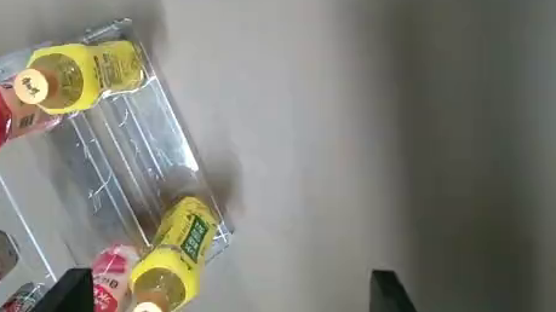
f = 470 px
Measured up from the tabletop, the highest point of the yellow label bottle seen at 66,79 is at 22cm.
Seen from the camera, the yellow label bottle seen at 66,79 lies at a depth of 40cm.
